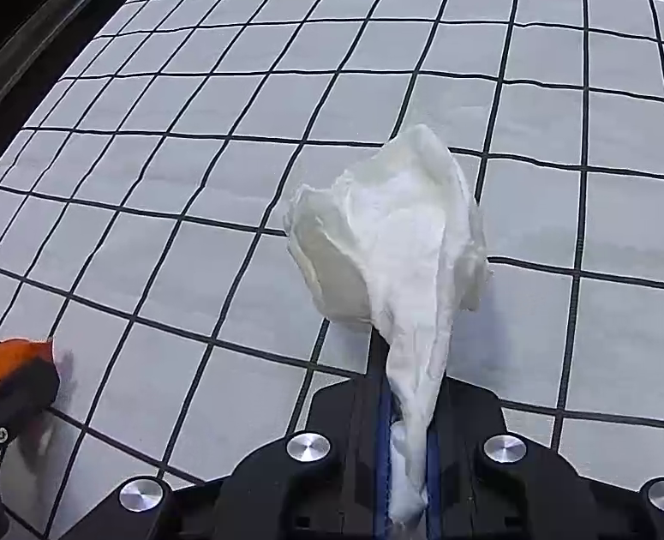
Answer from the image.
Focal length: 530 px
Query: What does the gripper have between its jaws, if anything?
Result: It is holding a crumpled white piece of what looks like tissue.
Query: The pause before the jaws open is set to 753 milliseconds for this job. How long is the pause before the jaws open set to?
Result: 753 milliseconds
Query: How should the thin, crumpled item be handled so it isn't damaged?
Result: Grip it lightly and move it slowly without tugging, since it looks thin and could tear.
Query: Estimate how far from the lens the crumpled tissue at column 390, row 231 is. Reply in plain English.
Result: 11.8 cm or so.
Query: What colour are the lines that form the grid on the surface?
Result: The grid lines are black.
